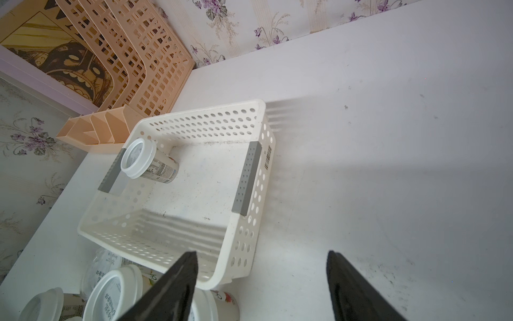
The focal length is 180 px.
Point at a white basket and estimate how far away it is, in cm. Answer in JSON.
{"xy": [163, 220], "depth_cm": 33.2}
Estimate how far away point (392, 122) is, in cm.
24.4
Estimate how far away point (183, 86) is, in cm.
55.9
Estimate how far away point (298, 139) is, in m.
0.292
